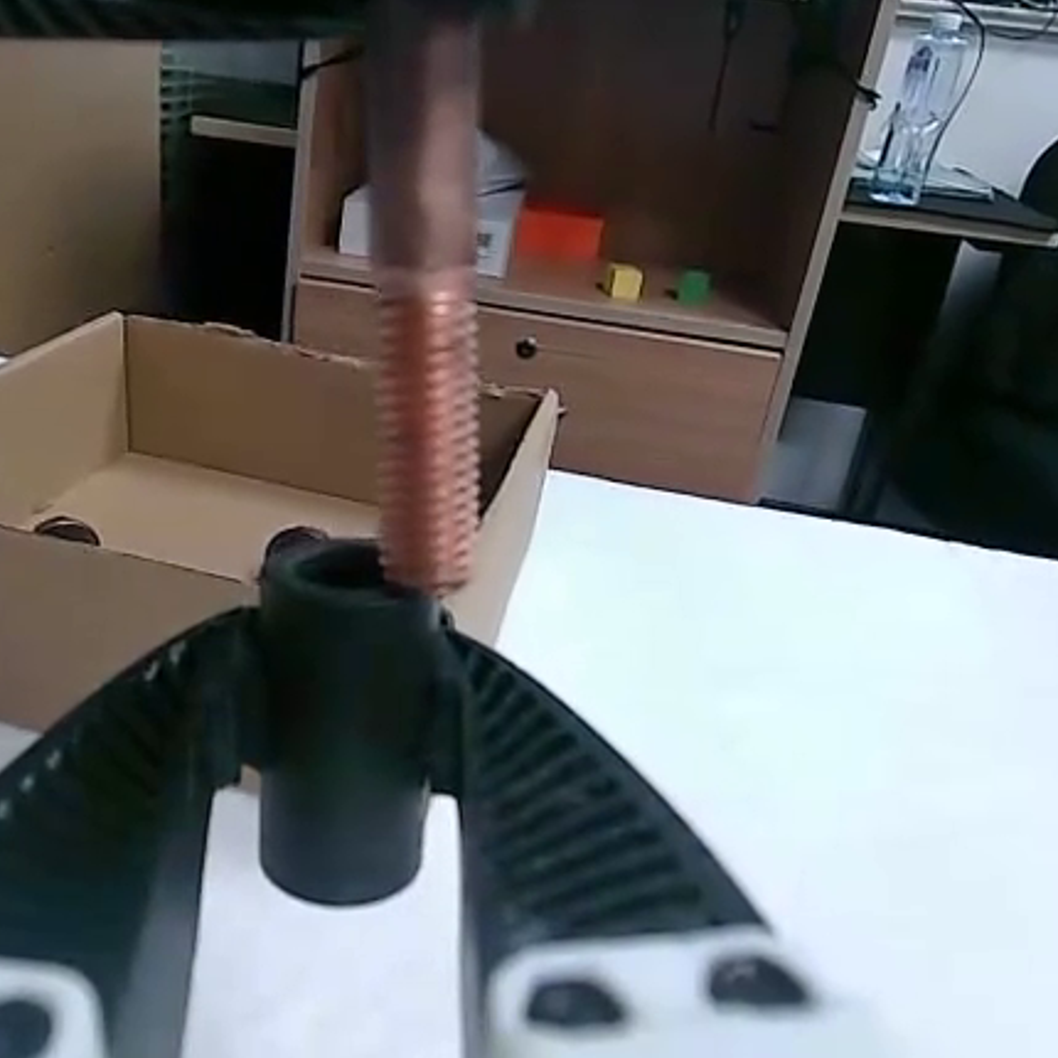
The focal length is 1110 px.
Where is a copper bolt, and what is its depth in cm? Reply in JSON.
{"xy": [421, 52], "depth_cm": 10.1}
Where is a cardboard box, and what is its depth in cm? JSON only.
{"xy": [188, 444], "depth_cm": 38.4}
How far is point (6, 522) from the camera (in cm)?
32.6
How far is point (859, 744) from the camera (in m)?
0.29
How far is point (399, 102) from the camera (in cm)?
10.1
